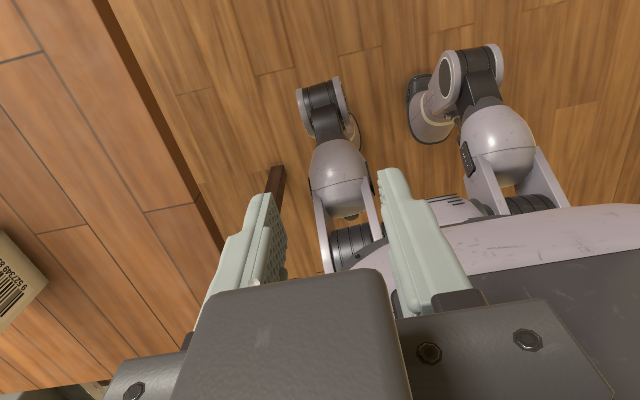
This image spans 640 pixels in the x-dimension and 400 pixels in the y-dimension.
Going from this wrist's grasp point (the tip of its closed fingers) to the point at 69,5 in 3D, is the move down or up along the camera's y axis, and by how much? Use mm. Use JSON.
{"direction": "up", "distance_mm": 205}

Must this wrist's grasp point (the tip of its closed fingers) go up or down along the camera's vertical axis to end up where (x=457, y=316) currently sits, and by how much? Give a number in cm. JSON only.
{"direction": "down", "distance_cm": 2.1}

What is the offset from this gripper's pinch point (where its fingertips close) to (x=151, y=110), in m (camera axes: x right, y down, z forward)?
(-0.213, -0.113, 0.255)

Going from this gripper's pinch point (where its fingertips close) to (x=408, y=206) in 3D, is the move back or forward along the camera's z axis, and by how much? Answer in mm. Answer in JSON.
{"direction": "back", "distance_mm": 40}

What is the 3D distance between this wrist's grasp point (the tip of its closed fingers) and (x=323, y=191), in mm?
459

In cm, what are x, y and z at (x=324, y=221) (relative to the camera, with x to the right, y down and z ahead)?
(0.8, 3.8, 59.6)

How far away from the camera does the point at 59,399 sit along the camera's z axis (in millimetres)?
1357

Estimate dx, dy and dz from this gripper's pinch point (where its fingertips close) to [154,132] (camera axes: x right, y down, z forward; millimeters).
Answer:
(-213, -88, 263)

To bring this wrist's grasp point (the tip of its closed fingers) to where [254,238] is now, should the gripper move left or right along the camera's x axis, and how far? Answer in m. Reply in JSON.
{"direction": "left", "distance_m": 0.029}

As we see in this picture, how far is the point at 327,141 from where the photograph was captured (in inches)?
25.81

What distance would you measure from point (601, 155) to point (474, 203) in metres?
1.060

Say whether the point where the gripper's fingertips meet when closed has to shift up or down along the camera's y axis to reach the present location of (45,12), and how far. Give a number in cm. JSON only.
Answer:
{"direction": "up", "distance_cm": 19.9}

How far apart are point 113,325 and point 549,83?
1389 mm

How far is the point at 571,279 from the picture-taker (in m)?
0.217

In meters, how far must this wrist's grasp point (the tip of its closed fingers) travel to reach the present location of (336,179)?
0.450

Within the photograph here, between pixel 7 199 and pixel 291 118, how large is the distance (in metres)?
0.826

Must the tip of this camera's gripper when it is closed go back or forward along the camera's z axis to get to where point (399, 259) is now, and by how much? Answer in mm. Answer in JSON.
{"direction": "back", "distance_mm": 58}

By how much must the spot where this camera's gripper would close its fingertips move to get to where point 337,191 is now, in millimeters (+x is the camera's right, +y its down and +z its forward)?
(27, -18, 451)

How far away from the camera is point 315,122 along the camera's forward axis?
69.7 cm

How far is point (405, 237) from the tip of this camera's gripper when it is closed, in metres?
0.057
